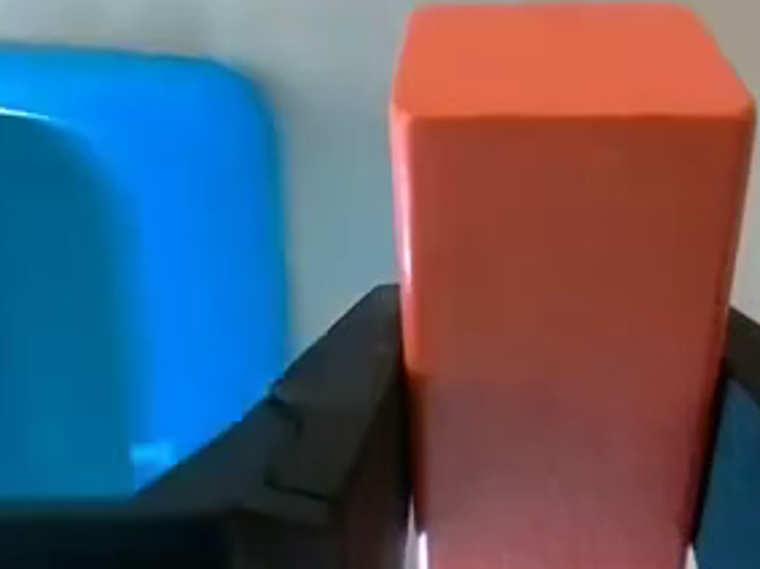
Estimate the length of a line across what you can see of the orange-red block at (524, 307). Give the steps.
Physical span ≈ 2.8 cm
Edge pixels: (404, 307), (726, 307)
Span in the image = 726 - 404 = 322 px
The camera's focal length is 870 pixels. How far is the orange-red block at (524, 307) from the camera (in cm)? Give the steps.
Distance from the camera = focal length × physical span / span in the image = 870 × 2.8 / 322 = 7.6 cm
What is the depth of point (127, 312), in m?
0.246
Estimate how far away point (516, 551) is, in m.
0.090
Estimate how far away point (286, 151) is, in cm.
21.6
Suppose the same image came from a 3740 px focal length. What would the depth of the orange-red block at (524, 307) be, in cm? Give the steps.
Distance from the camera = focal length × physical span / span in the image = 3740 × 2.8 / 322 = 32.5 cm
